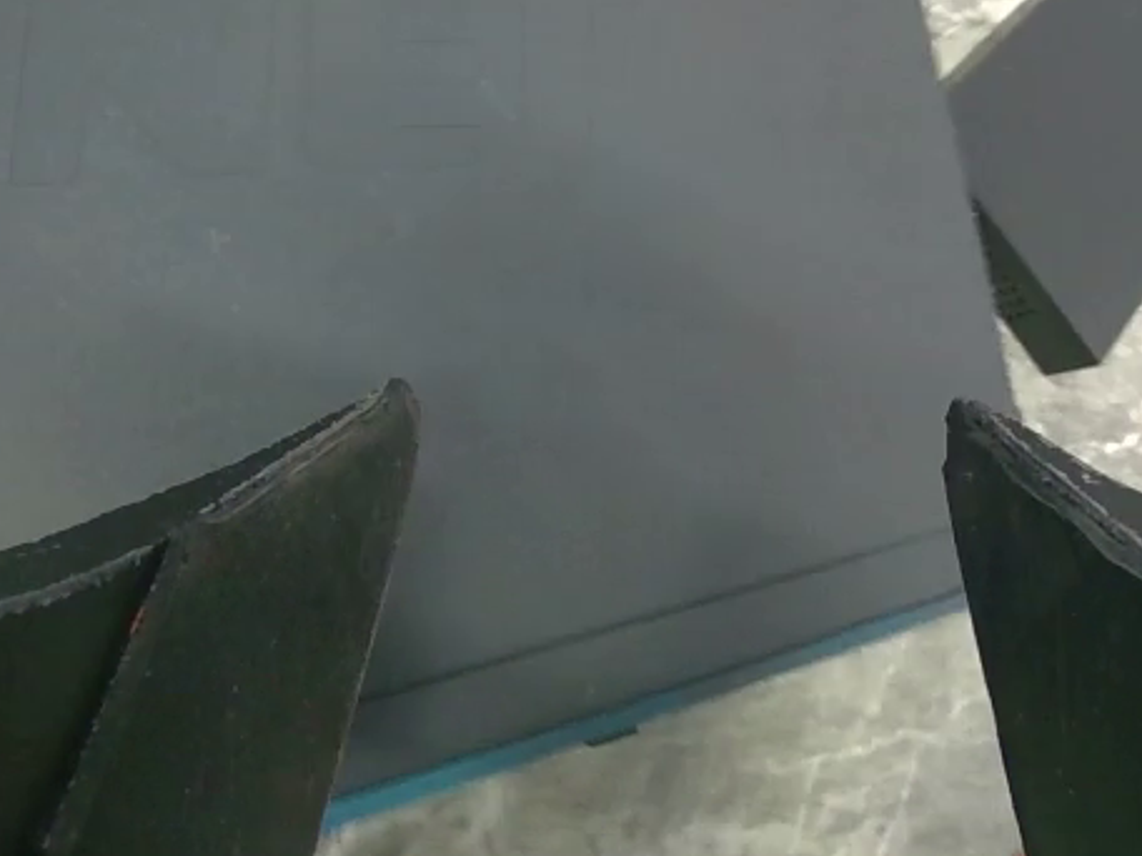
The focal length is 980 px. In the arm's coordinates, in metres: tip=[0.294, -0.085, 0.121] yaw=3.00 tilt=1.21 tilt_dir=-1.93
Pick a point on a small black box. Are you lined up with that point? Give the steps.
Small black box: pixel (1108, 106)
Where the gripper would land if it went straight down: (536, 456)
Gap right in the picture ~ 0.201 m
Gap up in the picture ~ 0.135 m
Picture right, in the arm's axes = (cos(yaw), sin(yaw)) = (cos(3.00), sin(3.00)) = (-0.990, 0.141)
Picture up, in the arm's axes = (-sin(yaw), cos(yaw)) = (-0.141, -0.990)
Move = gap right * picture right + gap up * picture up = 0.201 * (-0.990, 0.141) + 0.135 * (-0.141, -0.990) = (-0.218, -0.105) m
Goal = tip + move = (0.294, -0.085) + (-0.218, -0.105) = (0.076, -0.190) m
Length of the move = sqrt((-0.218)**2 + (-0.105)**2) = 0.242 m
Lined up (within 0.02 m)? 0.242 >= 0.02, so no
